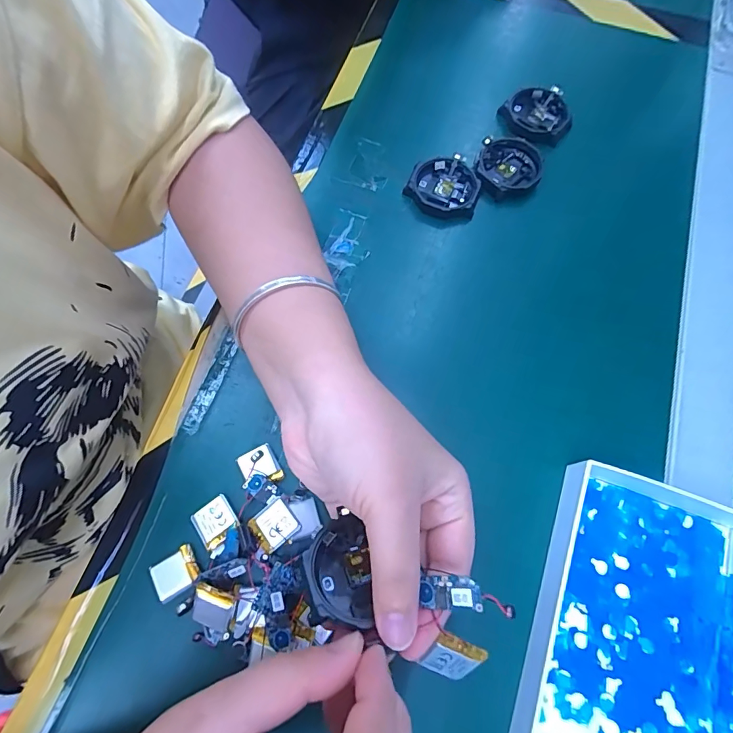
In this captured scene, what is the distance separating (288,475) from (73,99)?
0.21 meters

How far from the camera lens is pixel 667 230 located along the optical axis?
48.4 centimetres

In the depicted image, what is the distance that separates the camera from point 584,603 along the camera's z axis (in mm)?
225

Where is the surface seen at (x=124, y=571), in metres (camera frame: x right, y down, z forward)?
(-0.133, 0.112, 0.223)

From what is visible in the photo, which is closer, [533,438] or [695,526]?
[695,526]

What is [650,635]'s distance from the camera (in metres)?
0.22

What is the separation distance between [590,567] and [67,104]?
0.35m

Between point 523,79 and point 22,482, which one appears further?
point 523,79

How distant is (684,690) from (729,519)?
0.311ft

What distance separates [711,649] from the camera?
21.7 cm

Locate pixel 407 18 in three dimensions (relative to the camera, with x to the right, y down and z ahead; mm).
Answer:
(40, -340, 407)

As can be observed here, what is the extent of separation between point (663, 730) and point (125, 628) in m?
0.28

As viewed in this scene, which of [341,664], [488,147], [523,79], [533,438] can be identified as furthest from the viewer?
[533,438]

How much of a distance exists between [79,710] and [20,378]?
0.554 feet

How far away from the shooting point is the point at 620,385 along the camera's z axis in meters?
0.63

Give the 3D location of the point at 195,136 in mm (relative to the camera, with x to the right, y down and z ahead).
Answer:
(-96, -128, 230)

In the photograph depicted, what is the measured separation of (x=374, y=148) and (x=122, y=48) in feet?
0.61

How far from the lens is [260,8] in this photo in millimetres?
511

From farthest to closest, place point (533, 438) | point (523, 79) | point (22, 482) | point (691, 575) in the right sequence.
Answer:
1. point (533, 438)
2. point (523, 79)
3. point (691, 575)
4. point (22, 482)

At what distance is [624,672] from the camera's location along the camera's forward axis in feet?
0.69

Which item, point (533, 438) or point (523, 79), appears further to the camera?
point (533, 438)

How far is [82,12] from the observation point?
0.566ft

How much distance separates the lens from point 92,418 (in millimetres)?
241
